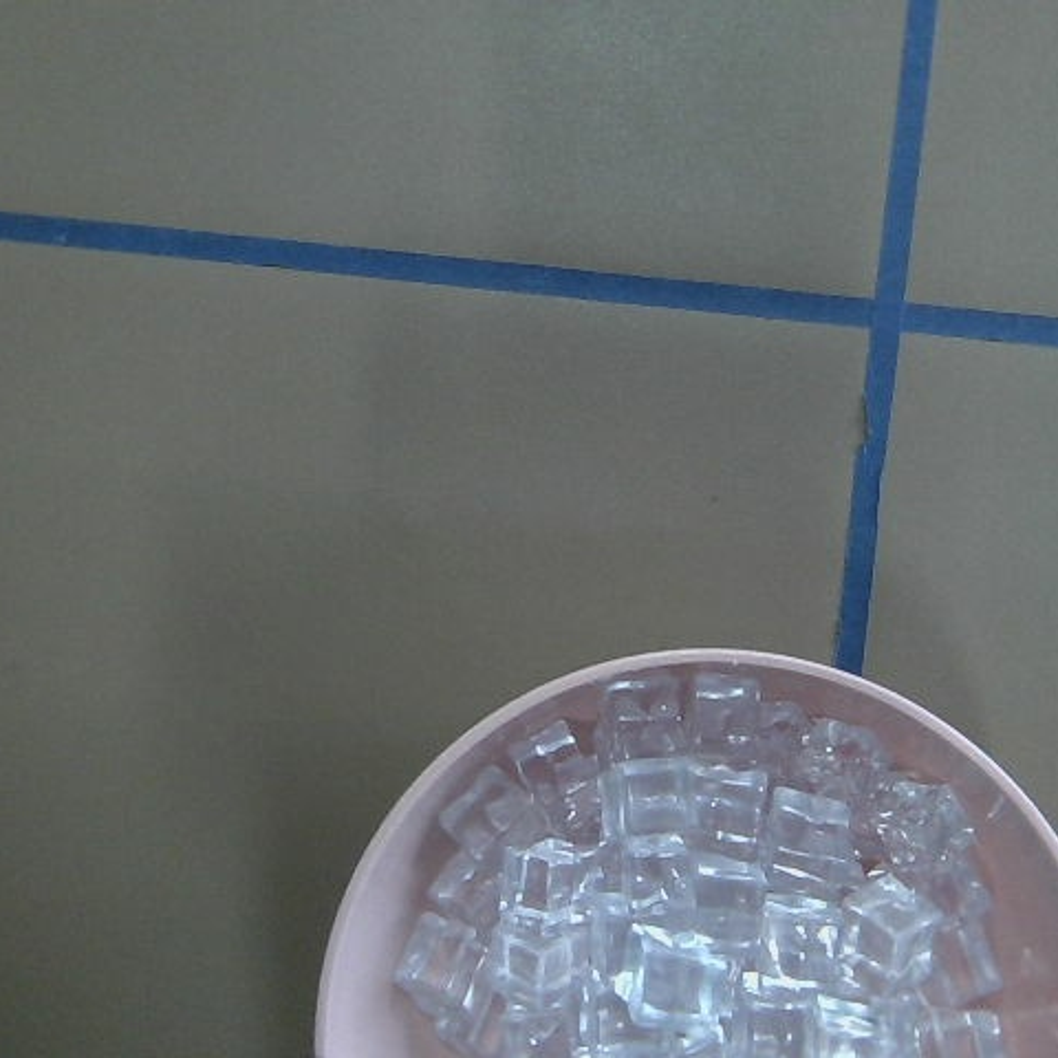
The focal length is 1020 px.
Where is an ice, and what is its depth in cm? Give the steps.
Location: (728, 794)
Edge pixels: (719, 850), (730, 770)
Size in the image = √((730 - 719)² + (850 - 770)²) = 81 px
Physical size ≈ 2.3 cm
Depth = focal length × physical size / size in the image = 1020 × 2.3 / 81 = 29.0 cm
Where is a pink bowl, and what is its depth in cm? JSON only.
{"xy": [1056, 1003], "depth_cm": 27.3}
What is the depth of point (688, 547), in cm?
35.4
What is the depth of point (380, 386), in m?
0.359
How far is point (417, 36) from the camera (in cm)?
35.8
